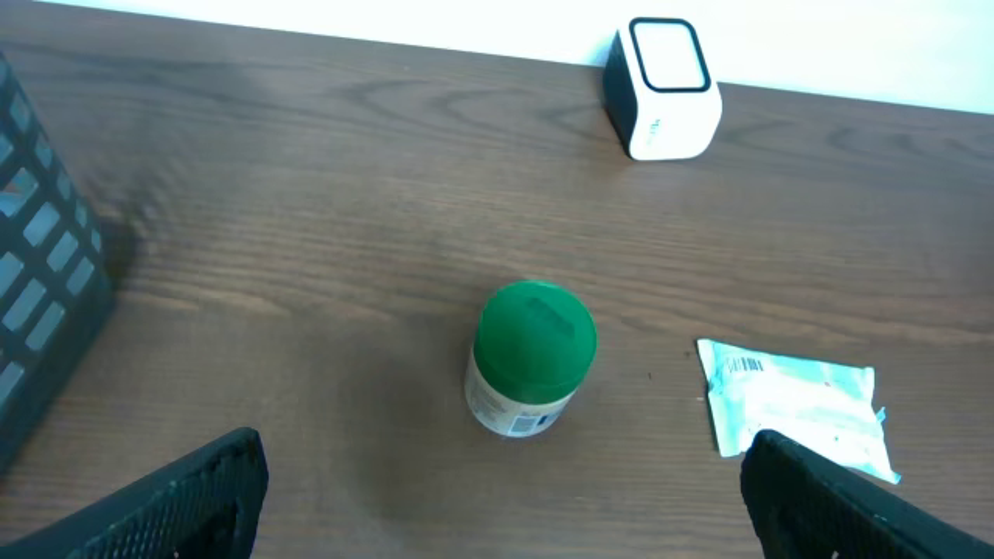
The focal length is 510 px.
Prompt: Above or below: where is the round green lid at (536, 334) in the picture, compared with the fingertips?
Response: above

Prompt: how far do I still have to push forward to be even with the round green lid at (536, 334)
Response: about 6.3 inches

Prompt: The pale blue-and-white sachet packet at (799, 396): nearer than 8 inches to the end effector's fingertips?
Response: no

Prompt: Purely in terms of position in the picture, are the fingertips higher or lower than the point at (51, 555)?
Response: higher

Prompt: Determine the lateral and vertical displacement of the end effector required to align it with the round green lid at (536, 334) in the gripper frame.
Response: 0.8 inches right / 2.9 inches down

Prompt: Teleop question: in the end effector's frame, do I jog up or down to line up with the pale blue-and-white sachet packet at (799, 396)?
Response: down

